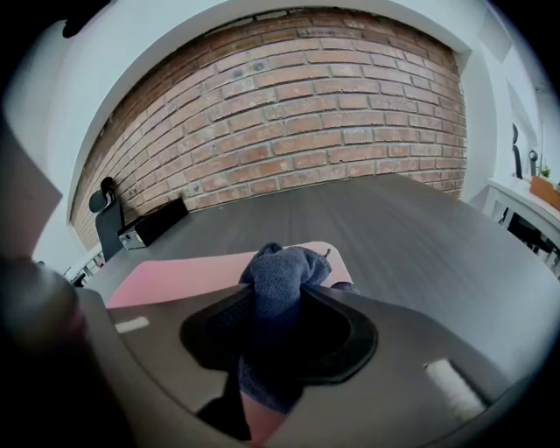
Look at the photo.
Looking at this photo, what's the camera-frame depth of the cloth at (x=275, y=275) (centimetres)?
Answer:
~9.4 centimetres.
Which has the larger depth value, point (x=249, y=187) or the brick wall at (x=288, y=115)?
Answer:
Point (x=249, y=187).
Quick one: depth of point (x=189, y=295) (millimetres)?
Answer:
~146 millimetres.
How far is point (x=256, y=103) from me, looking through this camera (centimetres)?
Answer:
~34.2 centimetres.
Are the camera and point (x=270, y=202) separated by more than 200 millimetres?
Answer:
Yes.
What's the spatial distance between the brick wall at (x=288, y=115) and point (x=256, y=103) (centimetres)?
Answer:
~11.0 centimetres.
